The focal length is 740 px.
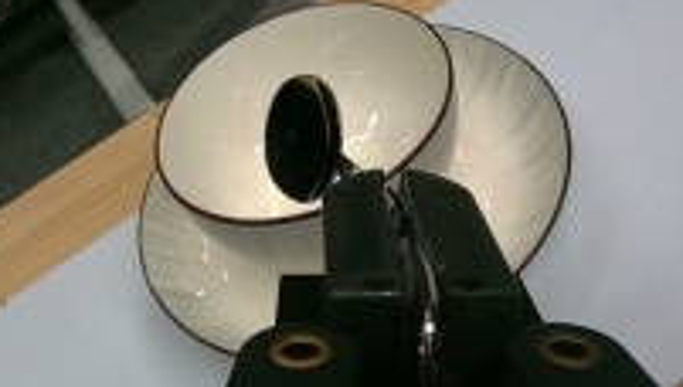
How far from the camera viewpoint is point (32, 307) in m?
0.346

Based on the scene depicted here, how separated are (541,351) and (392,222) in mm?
36

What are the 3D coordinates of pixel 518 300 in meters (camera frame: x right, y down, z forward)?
(0.020, 0.012, 0.082)

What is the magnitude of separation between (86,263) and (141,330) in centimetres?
5.8

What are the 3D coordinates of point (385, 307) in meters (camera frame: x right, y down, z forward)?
(0.005, 0.013, 0.084)

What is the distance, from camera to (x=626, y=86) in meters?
0.334

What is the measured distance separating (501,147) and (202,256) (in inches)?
5.27

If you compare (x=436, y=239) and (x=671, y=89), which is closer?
(x=436, y=239)

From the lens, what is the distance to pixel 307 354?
7.7cm

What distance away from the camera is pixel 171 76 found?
5.218 feet

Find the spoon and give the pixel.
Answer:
(307, 140)

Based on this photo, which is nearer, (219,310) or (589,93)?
(219,310)

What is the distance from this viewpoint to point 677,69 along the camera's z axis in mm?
333

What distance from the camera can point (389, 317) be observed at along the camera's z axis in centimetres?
8.4

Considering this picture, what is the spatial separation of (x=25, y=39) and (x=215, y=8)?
0.535 metres

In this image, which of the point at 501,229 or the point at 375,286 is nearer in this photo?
the point at 375,286

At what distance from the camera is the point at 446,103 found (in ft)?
0.823

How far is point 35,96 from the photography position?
1.684 m
